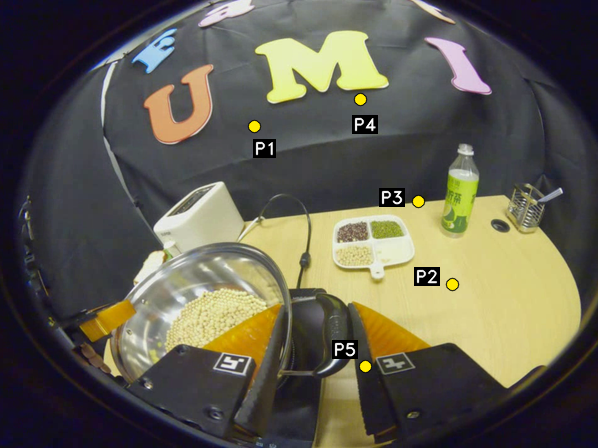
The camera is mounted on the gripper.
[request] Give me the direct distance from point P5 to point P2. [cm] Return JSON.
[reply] {"estimate_cm": 30}
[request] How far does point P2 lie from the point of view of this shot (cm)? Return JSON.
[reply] {"estimate_cm": 25}
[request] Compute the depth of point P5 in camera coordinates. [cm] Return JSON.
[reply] {"estimate_cm": 6}
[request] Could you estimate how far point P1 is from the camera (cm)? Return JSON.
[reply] {"estimate_cm": 53}
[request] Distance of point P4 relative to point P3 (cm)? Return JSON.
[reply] {"estimate_cm": 42}
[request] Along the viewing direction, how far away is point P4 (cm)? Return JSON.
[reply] {"estimate_cm": 45}
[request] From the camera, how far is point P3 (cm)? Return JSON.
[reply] {"estimate_cm": 59}
